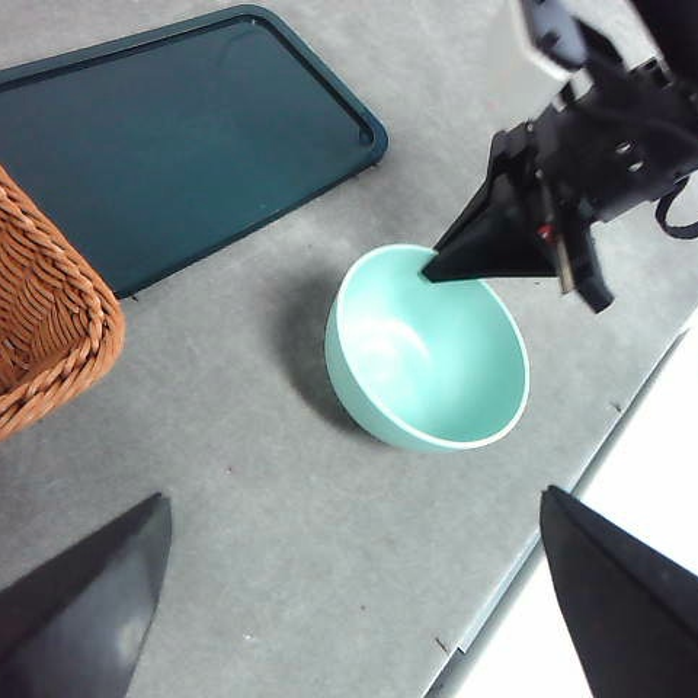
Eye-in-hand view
Q: how far left-right is the dark green tray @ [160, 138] relative to the hand
Answer in millimeters. Answer in JSON. Count right as positive.
A: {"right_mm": -128}
Q: gripper pushed 200 mm where it points... still short of the bowl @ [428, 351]? Answer in JSON.
A: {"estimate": true}
Q: Sideways distance, fingertips to the bowl? Answer in millimeters. Answer in JSON. Use signs: + is right.
A: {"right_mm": 43}
Q: Up-down offset from the TCP line to the dark green tray, per the wrist camera? Answer in millimeters. Answer in JSON. Use signs: + is up.
A: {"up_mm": 49}
